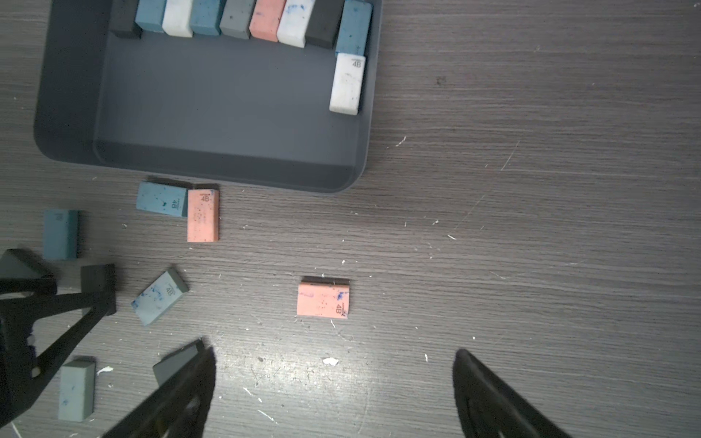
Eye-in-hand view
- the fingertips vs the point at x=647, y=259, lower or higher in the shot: Lower.
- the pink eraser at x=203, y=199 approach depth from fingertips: 14 centimetres.
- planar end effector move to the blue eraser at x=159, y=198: Left 17 centimetres, up 1 centimetre.
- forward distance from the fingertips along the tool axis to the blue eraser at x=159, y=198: 14 centimetres.
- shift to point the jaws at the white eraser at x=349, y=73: Right 1 centimetre, up 10 centimetres.
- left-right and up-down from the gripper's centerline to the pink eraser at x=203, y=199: Left 12 centimetres, up 1 centimetre.
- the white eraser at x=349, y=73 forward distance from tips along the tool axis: 18 centimetres.
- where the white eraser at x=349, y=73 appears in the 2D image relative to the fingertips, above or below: Above.
